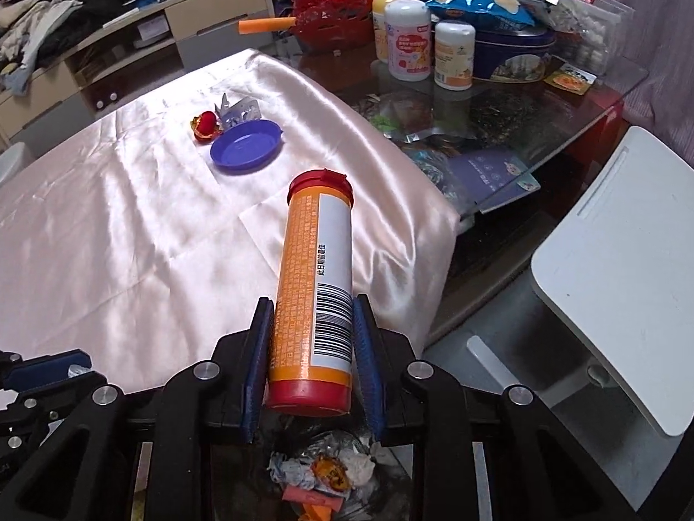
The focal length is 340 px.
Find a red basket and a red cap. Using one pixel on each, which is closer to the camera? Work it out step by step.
Red basket: at (338, 0), depth ≈ 40.8 cm
Red cap: at (321, 179), depth ≈ 14.3 cm
Compare the depths: 14.3 < 40.8
Closer: red cap
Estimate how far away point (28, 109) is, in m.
1.102
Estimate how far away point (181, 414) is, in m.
0.061
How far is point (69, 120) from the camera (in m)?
1.258
